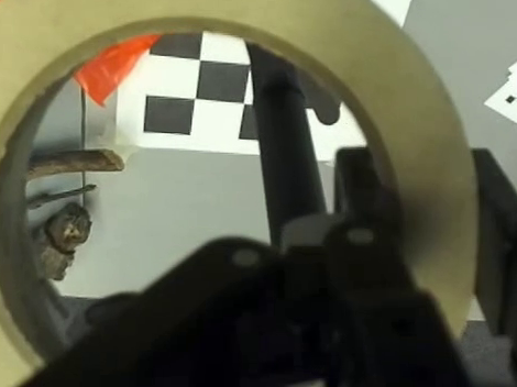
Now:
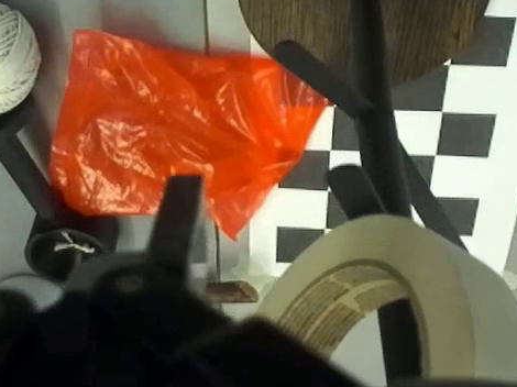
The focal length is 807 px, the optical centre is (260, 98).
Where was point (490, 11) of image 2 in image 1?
out of view
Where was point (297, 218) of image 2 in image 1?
[167, 87]
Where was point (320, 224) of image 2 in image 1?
[190, 94]
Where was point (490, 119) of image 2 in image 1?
out of view
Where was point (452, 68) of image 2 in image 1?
out of view
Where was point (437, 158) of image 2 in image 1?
hidden
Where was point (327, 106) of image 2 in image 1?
out of view
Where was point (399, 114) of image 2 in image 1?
out of view
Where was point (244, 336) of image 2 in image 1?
on the gripper
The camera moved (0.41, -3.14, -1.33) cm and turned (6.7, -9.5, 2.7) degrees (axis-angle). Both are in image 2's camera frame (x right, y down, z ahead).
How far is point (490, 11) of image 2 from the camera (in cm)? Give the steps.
Match in image 1: out of view, so can't triangulate
Estimated depth ≈ 56.5 cm
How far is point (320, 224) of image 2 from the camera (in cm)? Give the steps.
Match in image 1: (190, 94)
Lens distortion: small
Corrected for the turn = (190, 94) rotated by (-6.7, 9.5, -2.7) degrees = (326, 189)
Parallax in y = 189 - 224 = -35 px
Pixels from centre = 189 - 98 = 91 px
Depth = (focal length * move down - pixels from centre * move ahead) / parallax = (807 * (-3.14) - 91 * (-1.33)) / (-35) = (-2533.98 - (-121.03)) / (-35) = -2412.95 / (-35) = 68.9 cm
